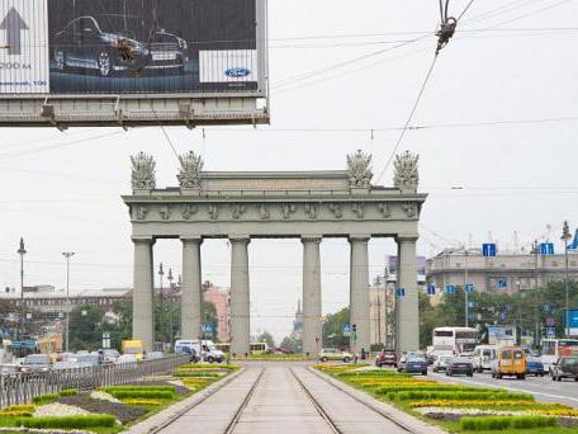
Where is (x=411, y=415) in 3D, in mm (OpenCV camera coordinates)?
(3448, 5592, 38322)

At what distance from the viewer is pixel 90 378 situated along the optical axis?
196 feet

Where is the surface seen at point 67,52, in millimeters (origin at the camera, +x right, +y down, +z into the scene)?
(-5125, -3803, 31786)

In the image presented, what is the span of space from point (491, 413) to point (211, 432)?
7823 millimetres

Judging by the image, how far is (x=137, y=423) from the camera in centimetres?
3541

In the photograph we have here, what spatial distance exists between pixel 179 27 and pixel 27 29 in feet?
11.7

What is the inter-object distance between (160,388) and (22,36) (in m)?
24.4

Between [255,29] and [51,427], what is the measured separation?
10.5m

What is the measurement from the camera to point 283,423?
3513cm

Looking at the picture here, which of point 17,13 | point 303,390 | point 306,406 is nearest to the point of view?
point 17,13

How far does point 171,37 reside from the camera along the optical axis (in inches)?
1272

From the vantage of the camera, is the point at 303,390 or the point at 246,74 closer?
the point at 246,74

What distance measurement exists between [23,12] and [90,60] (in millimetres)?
1912

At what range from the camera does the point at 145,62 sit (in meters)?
32.1

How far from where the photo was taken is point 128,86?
3235 centimetres

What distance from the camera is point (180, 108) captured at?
32.9m

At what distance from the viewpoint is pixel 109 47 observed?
3215cm

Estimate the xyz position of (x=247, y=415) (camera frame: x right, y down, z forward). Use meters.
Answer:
(-1.18, 5.70, 39.11)

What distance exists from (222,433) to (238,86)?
829 cm

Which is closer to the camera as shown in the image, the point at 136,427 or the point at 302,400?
the point at 136,427

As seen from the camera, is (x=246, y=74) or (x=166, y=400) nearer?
(x=246, y=74)

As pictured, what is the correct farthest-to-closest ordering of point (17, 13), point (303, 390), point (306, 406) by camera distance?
1. point (303, 390)
2. point (306, 406)
3. point (17, 13)

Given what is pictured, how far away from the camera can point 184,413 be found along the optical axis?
134 feet
